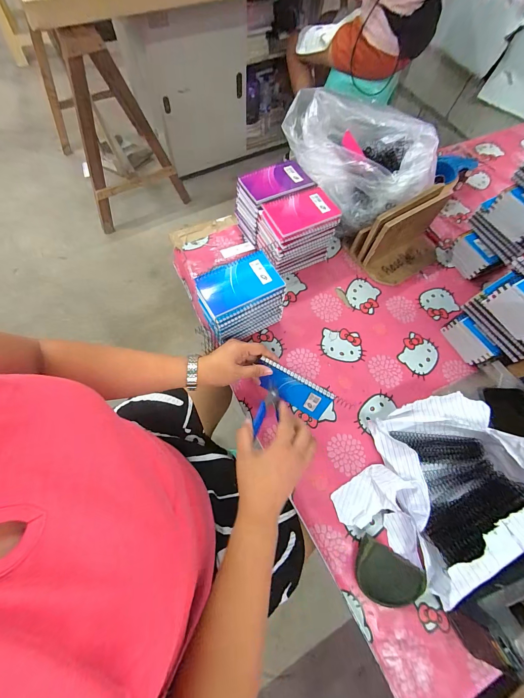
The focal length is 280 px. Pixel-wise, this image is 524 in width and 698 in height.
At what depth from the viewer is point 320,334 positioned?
0.573 m

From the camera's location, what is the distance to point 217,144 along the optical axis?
161.5 cm

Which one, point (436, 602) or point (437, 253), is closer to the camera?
point (436, 602)

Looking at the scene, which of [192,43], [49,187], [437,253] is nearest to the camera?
[437,253]

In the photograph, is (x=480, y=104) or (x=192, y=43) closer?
(x=192, y=43)

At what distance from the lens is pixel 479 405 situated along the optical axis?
17.92 inches

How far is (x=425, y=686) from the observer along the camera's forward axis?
36.6cm

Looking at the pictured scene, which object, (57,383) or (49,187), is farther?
(49,187)

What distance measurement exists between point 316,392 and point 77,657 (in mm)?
361

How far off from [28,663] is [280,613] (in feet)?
3.627

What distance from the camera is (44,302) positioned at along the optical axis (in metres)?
1.398

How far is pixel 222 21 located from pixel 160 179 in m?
0.660

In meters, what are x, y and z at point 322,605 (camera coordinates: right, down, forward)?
(0.203, 0.856, 0.942)

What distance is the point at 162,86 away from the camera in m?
1.355

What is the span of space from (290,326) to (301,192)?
0.265 metres

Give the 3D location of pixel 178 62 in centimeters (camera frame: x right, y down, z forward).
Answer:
(-37.4, -128.3, 126.5)

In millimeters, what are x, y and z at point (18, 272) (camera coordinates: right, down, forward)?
(-1187, -374, 1380)

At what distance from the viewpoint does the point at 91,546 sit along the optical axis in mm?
192

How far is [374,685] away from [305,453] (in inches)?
39.08

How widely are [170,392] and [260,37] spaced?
1766 millimetres

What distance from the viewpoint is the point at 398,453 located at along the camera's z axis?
0.452 metres

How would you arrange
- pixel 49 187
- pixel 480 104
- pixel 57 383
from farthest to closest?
pixel 49 187 → pixel 480 104 → pixel 57 383

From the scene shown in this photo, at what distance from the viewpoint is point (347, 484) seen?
463mm
